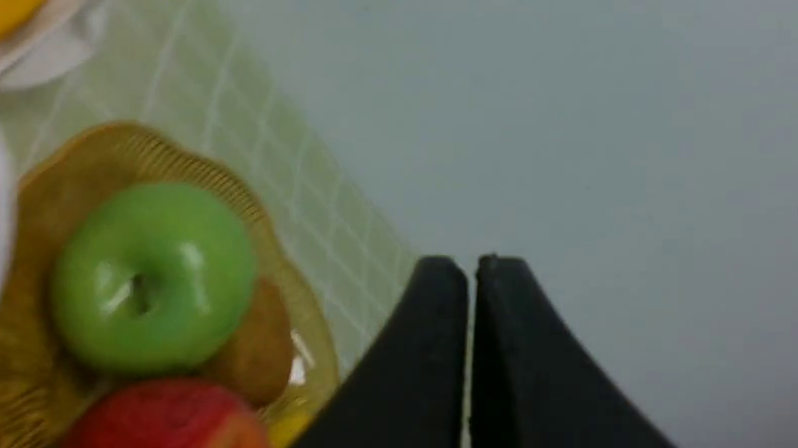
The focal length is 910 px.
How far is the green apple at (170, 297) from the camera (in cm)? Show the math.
Physical size ≈ 7.4 cm
Edges: (84, 223), (222, 343)
Size in the image = √((222 − 84)² + (343 − 223)²) = 183 px
Depth = focal length × physical size ÷ size in the image = 910 × 7.4 ÷ 183 = 36.8 cm
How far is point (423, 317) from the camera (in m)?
0.096
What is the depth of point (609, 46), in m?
0.665
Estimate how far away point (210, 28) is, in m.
0.615
